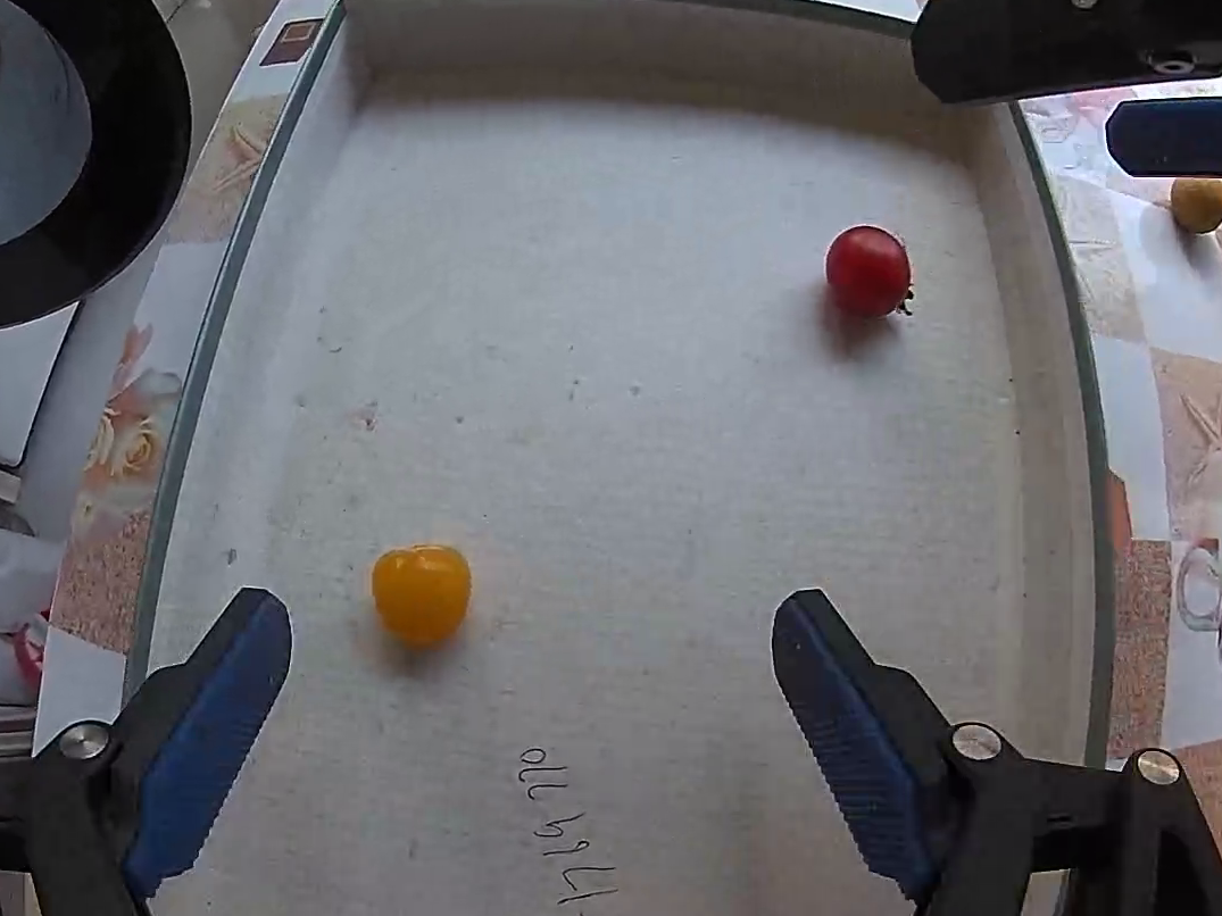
Query: Suppose the robot spins its wrist half a turn around the camera's viewing axis. Would the yellow tomato at (418, 585) then appear right or left of the red cherry tomato at (866, 263)?
Result: right
Query: If this picture were rotated 90 degrees counterclockwise, which of the red cherry tomato at (866, 263) or the yellow tomato at (418, 585) would be further left?
Result: the red cherry tomato
Query: If a printer prints this photo starting from its top edge, which of the yellow tomato at (418, 585) or the red cherry tomato at (866, 263) gets printed first?
Result: the red cherry tomato
Query: A cursor meant for the yellow tomato at (418, 585) was placed on the red cherry tomato at (866, 263) by mistake. Which direction, as seen in this photo, corrects it: left or right?
Result: left
